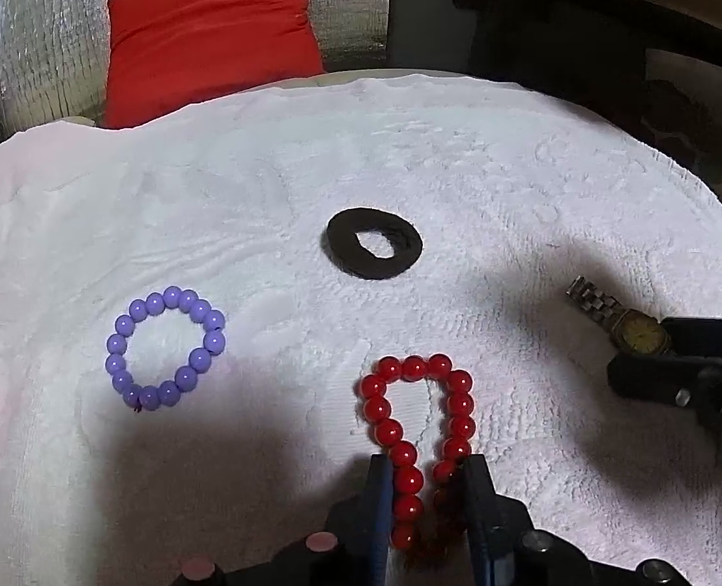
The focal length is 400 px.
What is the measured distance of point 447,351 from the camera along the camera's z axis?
0.156 m

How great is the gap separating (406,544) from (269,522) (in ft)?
0.146

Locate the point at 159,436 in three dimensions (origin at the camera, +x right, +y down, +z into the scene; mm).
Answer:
(-80, 51, 133)

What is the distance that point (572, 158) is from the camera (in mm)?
291

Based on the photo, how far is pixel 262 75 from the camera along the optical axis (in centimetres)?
61.0

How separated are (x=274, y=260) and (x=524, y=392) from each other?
131 millimetres

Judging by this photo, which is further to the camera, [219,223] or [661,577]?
[219,223]

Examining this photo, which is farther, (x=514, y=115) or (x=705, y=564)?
(x=514, y=115)

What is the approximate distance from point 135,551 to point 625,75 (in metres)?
0.910

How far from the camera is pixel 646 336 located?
147mm

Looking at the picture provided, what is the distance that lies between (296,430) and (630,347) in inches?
5.68

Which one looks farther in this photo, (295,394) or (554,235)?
(554,235)

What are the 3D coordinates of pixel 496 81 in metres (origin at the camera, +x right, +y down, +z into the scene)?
(0.317, -0.563, 0.891)

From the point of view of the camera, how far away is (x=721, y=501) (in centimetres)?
9.5

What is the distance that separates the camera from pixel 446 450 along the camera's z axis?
123mm

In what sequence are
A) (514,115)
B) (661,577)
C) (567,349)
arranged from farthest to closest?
(514,115) > (567,349) > (661,577)

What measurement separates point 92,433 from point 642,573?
7.48 inches

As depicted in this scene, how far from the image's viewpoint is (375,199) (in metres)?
0.236

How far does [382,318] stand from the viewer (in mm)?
168

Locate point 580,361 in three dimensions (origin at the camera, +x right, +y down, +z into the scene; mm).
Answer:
(93, 27, 150)

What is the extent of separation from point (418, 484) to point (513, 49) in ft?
3.374

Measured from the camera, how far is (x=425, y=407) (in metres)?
0.138

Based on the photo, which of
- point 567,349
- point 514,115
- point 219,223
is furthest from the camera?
point 514,115
